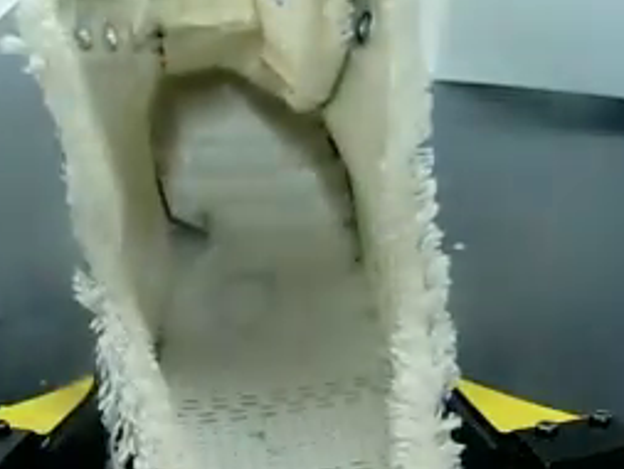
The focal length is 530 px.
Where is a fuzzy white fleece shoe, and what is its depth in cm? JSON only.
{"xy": [302, 408], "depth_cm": 11.3}
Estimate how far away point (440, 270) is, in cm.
10.1
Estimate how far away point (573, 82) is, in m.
0.396
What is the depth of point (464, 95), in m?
0.354
